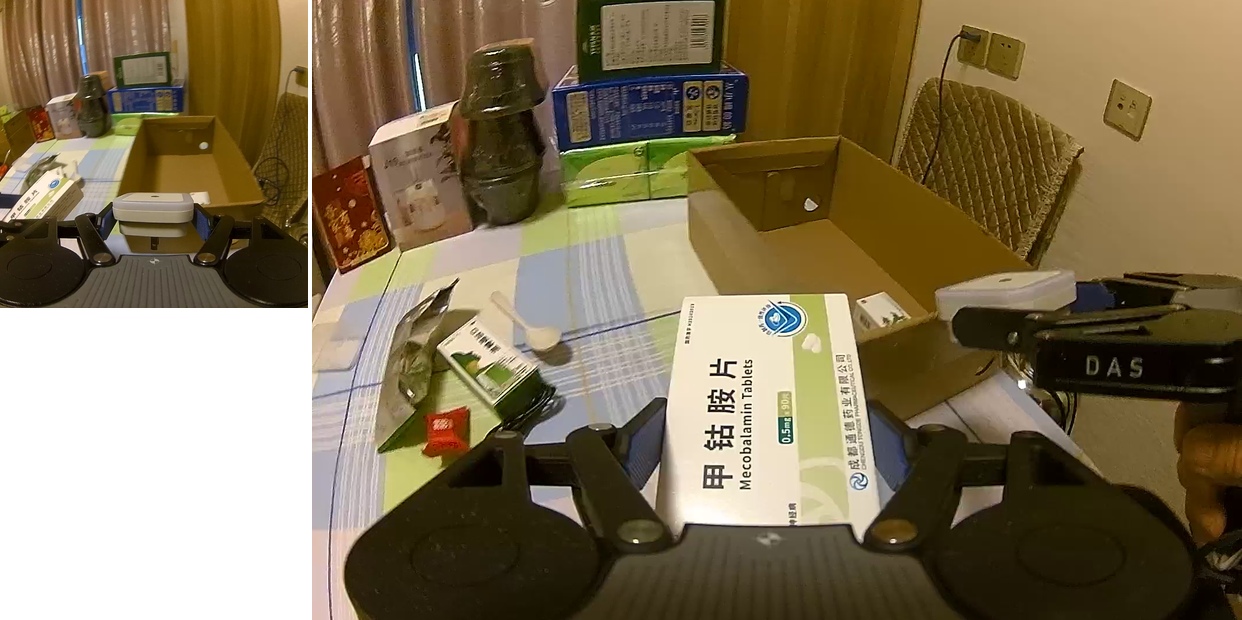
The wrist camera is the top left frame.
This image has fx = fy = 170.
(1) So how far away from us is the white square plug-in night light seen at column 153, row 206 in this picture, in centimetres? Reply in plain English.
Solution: 10.3cm, roughly.
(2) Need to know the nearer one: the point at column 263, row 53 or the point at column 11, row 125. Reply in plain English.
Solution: Looks like the point at column 263, row 53.
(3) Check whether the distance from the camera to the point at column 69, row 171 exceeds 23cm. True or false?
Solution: True.
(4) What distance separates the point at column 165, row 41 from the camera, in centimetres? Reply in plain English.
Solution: Somewhere near 124.2cm.
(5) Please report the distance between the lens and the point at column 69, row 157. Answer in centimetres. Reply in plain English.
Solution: The point at column 69, row 157 sits about 58.2cm away.
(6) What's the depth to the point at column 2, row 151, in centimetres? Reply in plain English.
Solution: It's 96.6cm away.
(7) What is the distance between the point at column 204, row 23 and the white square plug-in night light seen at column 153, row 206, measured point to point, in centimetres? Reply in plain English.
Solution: That's roughly 81.0cm.
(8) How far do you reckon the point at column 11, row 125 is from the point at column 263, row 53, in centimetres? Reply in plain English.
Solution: 165.3cm or so.
